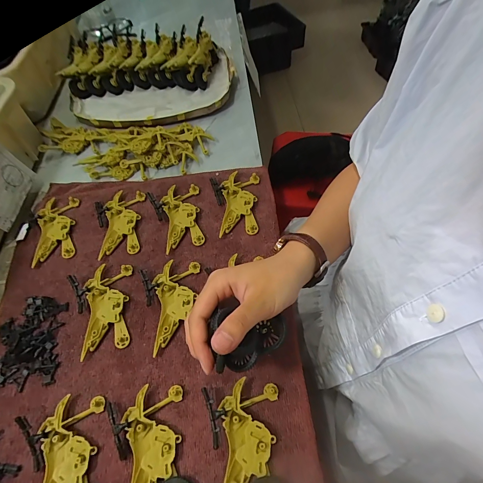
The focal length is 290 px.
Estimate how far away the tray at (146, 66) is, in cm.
54.2
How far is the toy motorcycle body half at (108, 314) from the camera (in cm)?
33.3
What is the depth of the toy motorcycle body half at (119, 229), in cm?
39.5
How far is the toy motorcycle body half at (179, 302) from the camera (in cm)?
33.2
